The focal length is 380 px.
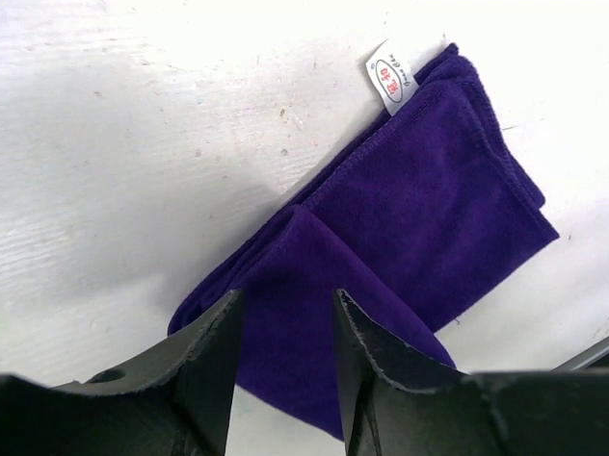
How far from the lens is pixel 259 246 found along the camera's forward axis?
186mm

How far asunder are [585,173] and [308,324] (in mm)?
266

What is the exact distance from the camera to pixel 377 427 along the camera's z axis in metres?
0.06

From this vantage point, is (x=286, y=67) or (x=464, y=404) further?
(x=286, y=67)

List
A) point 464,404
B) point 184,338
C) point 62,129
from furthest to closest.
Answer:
point 62,129
point 184,338
point 464,404

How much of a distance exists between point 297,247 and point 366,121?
80 mm

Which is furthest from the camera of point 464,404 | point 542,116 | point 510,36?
point 542,116

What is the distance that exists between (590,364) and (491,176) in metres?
0.33

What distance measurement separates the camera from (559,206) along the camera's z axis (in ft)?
0.98

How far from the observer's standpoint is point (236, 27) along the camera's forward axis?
0.16m

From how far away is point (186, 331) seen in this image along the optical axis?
0.330ft

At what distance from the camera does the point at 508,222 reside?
0.24 metres

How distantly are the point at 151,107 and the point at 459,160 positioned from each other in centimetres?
16.4

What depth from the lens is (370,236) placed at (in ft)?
0.68

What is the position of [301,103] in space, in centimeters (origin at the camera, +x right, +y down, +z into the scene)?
(-0.2, -6.1, 18.3)

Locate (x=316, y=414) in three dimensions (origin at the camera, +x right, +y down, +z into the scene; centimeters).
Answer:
(0.7, 11.2, 22.2)

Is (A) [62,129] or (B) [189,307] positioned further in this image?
(B) [189,307]

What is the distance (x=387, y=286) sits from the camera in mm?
226

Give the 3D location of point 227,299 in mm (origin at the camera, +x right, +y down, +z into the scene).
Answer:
(-26, 25, 130)

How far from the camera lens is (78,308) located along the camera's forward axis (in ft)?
0.56

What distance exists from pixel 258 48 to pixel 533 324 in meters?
0.34

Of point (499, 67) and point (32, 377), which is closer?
point (32, 377)

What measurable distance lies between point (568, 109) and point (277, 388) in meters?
0.27
